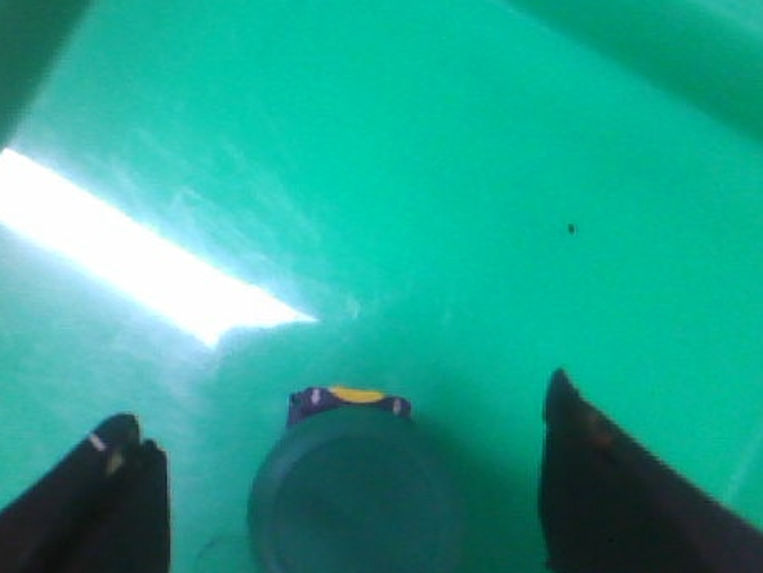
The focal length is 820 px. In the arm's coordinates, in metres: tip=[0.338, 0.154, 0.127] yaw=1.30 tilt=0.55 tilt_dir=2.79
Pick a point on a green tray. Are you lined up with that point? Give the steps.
Green tray: pixel (436, 134)
Where the gripper would land: (346, 456)
Offset right in the picture ≈ 0.030 m
Offset up in the picture ≈ 0.083 m
Picture right, in the arm's axes = (cos(yaw), sin(yaw)) = (cos(1.30), sin(1.30)) = (0.267, 0.964)
Picture up, in the arm's axes = (-sin(yaw), cos(yaw)) = (-0.964, 0.267)
Move = offset right · picture right + offset up · picture up = 0.030 · (0.267, 0.964) + 0.083 · (-0.964, 0.267) = (-0.072, 0.051) m
Goal = tip + move = (0.338, 0.154) + (-0.072, 0.051) = (0.266, 0.205) m
Distance to move = √((-0.072)² + 0.051²) = 0.088 m
Lined up (within 0.02 m)? 0.088 ≥ 0.02, so no
